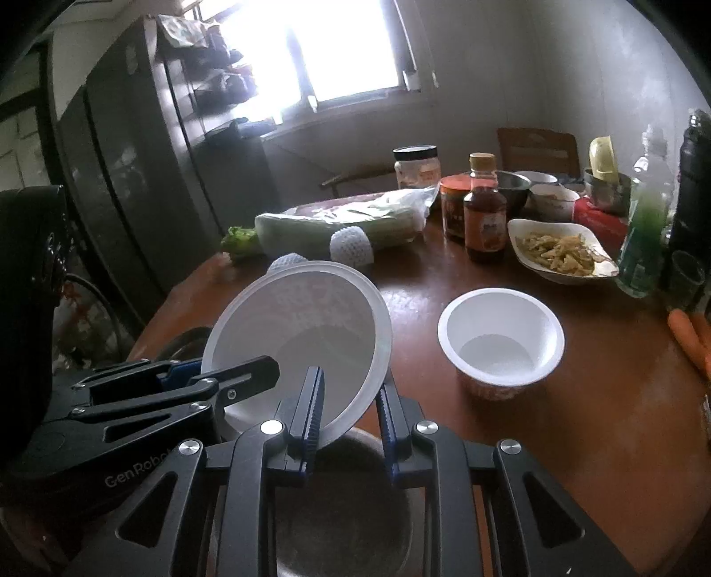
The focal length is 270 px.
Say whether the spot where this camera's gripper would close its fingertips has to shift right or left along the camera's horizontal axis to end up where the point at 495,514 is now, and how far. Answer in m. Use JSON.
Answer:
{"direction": "right", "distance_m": 0.040}

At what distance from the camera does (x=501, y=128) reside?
0.874 metres

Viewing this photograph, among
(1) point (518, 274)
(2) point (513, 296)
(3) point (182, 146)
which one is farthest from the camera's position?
(3) point (182, 146)

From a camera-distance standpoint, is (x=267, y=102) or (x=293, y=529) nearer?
(x=293, y=529)

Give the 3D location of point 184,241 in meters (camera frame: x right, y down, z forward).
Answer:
(-0.653, -0.242, 0.919)

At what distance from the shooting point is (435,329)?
0.935 feet

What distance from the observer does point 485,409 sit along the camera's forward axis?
0.655ft

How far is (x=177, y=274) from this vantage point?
40.77 inches

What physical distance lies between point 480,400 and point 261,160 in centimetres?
141.9

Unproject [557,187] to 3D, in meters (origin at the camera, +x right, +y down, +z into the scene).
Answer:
(0.429, -0.241, 0.415)

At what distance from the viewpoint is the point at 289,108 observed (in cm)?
113.6

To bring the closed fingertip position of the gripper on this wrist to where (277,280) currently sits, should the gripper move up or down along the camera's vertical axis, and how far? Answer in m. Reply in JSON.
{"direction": "up", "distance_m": 0.050}

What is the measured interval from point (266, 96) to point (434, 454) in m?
1.668

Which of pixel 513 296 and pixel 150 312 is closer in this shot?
pixel 513 296

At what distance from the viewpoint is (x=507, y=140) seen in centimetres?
88.8

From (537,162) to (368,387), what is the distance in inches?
51.05

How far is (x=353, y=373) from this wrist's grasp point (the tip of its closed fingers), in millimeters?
29

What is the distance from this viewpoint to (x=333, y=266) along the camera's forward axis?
0.154 meters

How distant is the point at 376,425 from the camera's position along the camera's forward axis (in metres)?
0.214

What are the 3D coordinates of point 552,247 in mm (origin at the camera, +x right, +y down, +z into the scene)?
(295, -82, 317)

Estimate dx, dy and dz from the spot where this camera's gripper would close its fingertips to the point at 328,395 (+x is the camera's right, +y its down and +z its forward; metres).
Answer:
(-0.014, 0.017, 0.025)

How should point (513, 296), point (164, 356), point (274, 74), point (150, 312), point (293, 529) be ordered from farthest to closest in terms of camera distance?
point (150, 312), point (274, 74), point (164, 356), point (513, 296), point (293, 529)

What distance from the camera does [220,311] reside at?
41.3cm

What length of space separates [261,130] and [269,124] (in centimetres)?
7.1

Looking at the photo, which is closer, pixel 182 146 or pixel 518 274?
pixel 518 274

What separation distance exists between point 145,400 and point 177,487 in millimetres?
47

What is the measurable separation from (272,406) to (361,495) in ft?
0.301
